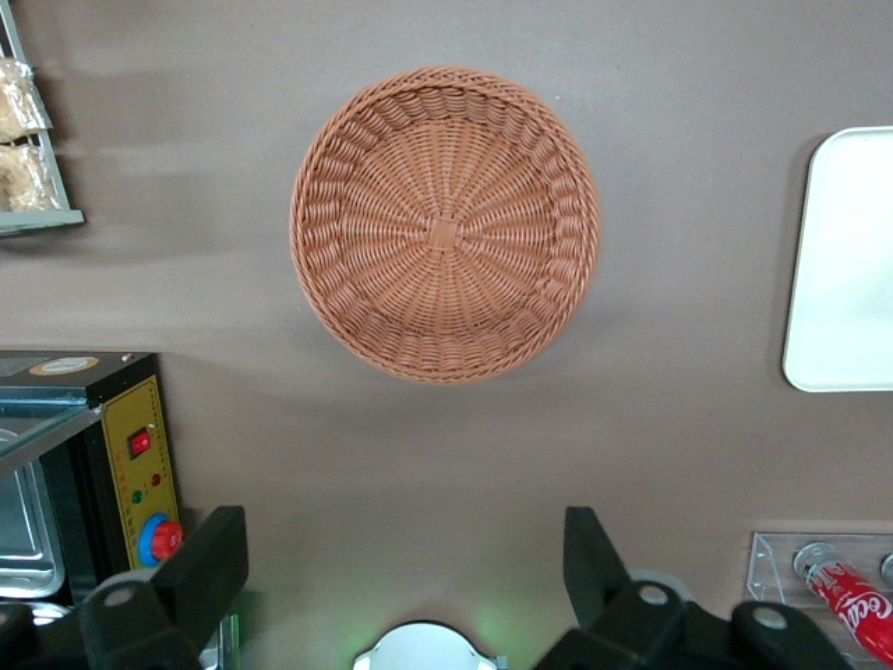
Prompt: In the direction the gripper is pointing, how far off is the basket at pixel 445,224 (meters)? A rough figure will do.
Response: About 0.41 meters.

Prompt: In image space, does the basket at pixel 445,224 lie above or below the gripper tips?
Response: Above.

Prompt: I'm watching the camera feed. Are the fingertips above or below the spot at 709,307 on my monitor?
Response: Below.

